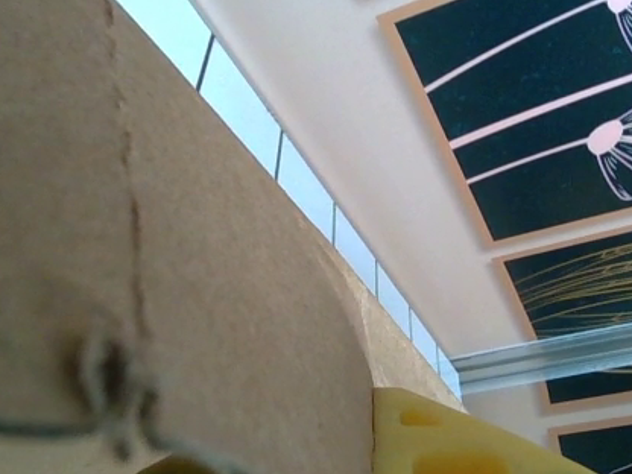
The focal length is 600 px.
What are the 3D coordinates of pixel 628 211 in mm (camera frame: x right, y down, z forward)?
(330, -26, 614)

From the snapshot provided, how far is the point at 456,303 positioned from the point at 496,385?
0.18 metres

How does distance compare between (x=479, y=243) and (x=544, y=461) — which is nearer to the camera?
(x=544, y=461)

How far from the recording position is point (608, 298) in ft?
2.46

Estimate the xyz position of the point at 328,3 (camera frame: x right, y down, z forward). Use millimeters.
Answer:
(10, -174, 438)

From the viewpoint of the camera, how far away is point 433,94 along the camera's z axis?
503 mm

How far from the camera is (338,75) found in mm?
489

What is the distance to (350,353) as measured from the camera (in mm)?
86

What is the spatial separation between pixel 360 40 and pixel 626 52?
215 mm

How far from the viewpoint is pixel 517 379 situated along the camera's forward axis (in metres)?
0.85

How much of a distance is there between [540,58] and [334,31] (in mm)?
168

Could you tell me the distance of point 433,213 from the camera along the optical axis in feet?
2.05

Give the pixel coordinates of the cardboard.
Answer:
(20,210)

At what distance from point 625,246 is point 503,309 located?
17.6cm

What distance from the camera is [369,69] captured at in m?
0.48

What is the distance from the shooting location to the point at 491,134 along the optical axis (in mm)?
536

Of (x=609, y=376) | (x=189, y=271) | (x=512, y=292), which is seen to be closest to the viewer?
(x=189, y=271)
